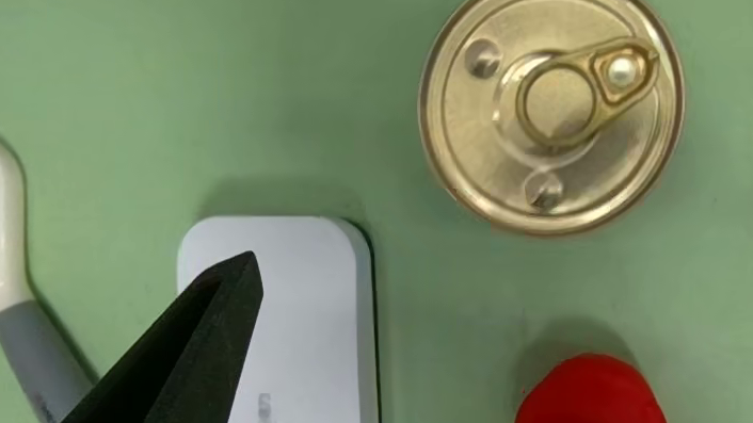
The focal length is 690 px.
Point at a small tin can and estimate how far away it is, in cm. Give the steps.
Pixel: (554, 74)
Edges: (435, 43), (667, 158)
Size in the image = √((667 - 435)² + (158 - 43)²) = 259 px
Actual size ≈ 6.5 cm
Distance from the camera = focal length × actual size / size in the image = 690 × 6.5 / 259 = 17.3 cm
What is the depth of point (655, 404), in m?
0.205
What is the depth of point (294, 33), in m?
0.218
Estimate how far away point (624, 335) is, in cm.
21.8
